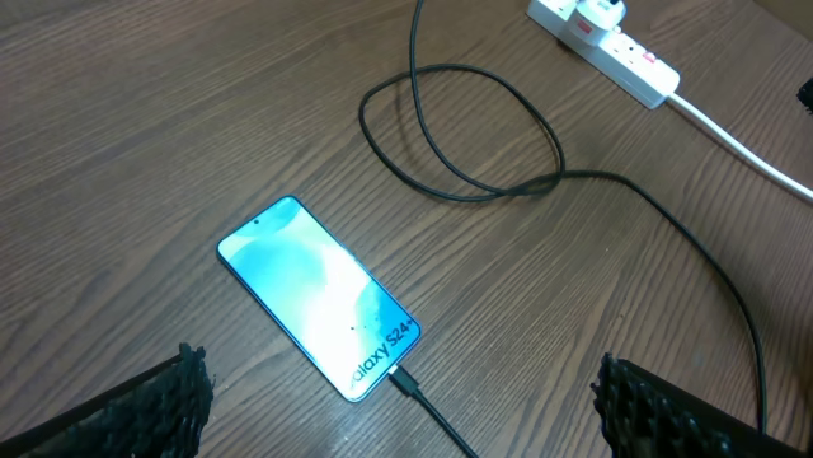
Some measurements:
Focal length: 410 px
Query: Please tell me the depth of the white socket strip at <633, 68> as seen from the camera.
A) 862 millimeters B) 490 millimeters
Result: B)
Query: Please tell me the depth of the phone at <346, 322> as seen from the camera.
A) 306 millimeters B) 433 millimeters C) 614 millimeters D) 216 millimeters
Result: A)
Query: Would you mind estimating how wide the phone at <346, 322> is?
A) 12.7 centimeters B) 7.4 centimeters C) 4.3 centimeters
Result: B)
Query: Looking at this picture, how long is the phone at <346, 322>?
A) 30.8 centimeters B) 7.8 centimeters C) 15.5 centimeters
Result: C)
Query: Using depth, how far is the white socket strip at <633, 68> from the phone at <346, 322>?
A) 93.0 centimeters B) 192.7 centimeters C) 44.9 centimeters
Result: C)
